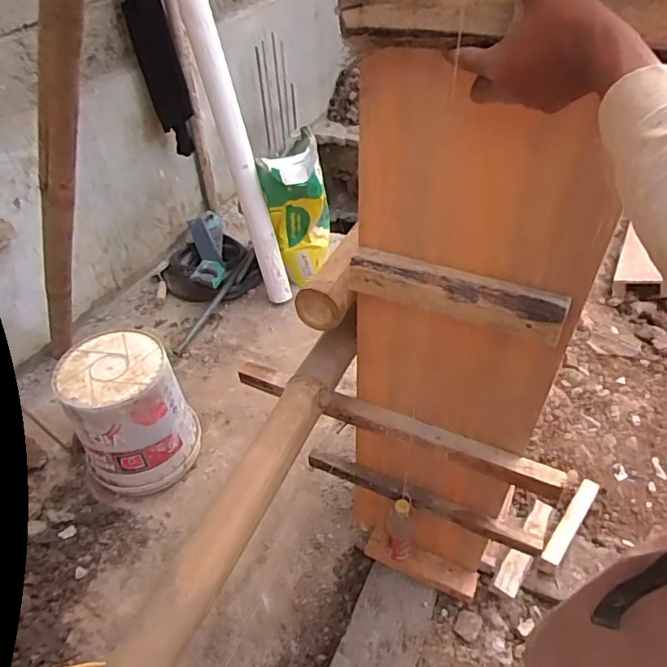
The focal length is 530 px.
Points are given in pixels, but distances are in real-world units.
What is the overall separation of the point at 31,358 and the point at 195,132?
3.590 ft

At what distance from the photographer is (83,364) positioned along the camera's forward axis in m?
1.356

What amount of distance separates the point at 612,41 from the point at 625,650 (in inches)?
19.43

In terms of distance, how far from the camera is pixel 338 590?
1266mm

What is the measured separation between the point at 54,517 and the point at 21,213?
0.917m

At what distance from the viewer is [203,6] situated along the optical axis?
1574 millimetres

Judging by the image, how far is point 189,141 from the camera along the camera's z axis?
2.134 m

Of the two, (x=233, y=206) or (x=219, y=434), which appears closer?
(x=219, y=434)

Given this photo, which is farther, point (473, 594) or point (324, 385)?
point (473, 594)

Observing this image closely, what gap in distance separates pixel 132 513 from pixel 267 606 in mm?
464

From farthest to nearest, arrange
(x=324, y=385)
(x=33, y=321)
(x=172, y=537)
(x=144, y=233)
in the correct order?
(x=144, y=233), (x=33, y=321), (x=172, y=537), (x=324, y=385)

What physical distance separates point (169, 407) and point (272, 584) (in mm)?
515

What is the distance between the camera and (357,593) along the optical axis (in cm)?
120.5

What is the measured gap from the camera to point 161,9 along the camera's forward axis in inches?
73.43

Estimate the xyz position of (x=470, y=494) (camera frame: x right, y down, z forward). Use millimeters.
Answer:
(271, 319, 1039)

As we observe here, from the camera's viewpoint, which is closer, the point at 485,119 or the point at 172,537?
the point at 485,119

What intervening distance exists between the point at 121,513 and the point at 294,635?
1.914ft

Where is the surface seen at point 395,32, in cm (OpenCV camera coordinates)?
(5.9, -28.6, 50.0)

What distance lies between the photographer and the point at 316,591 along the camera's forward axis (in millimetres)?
1273

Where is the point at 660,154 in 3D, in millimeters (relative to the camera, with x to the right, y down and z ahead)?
(203, -111, 326)

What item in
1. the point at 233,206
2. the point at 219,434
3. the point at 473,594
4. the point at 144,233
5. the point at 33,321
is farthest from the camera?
the point at 233,206

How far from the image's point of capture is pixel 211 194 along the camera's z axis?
2.435m

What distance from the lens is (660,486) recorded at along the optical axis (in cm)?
137.8
